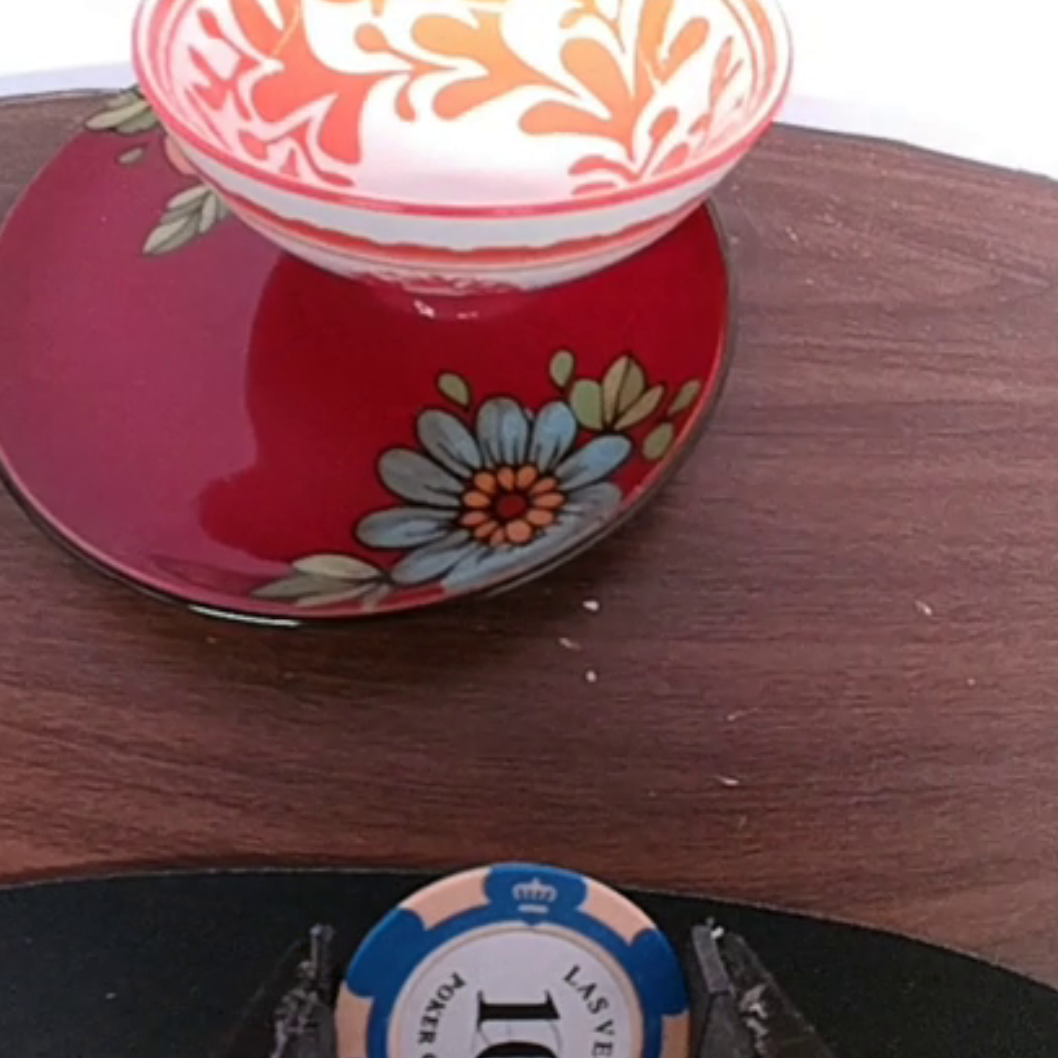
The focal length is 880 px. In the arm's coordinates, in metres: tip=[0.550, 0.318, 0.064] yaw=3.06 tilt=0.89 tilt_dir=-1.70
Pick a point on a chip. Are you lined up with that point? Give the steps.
Chip: at (512, 1002)
Where the gripper would land if lowered vertically: (519, 981)
Error right in the picture ≈ -0.002 m
Error up in the picture ≈ -0.001 m
Picture right, in the arm's axes = (cos(yaw), sin(yaw)) = (cos(3.06), sin(3.06)) = (-0.997, 0.082)
Picture up, in the arm's axes = (-sin(yaw), cos(yaw)) = (-0.082, -0.997)
Move = error right × picture right + error up × picture up = -0.002 × (-0.997, 0.082) + (-0.001) × (-0.082, -0.997) = (0.002, 0.001) m
Target = tip + move = (0.550, 0.318) + (0.002, 0.001) = (0.552, 0.319) m
Length of the move = √(0.002² + 0.001²) = 0.002 m
Lined up (within 0.02 m)? 0.002 < 0.02, so yes
